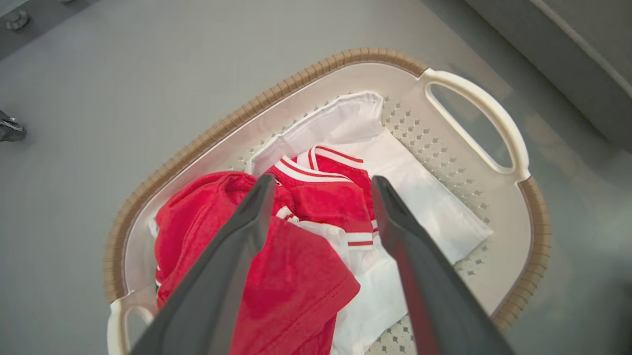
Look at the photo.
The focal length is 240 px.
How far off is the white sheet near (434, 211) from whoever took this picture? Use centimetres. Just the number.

24.9

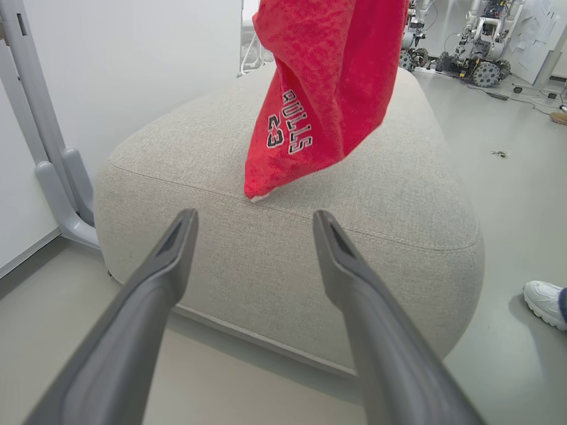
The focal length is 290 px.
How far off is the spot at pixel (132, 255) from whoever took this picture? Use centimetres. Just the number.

40.9

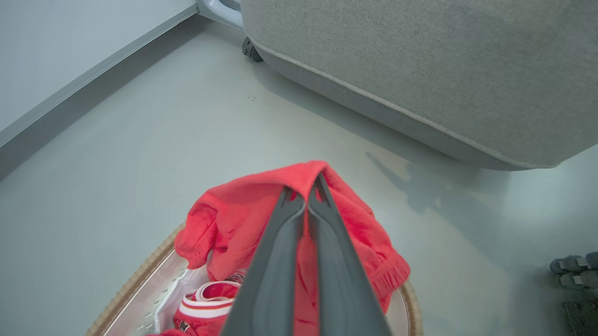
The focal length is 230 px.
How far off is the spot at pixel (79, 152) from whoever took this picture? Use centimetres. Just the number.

39.8

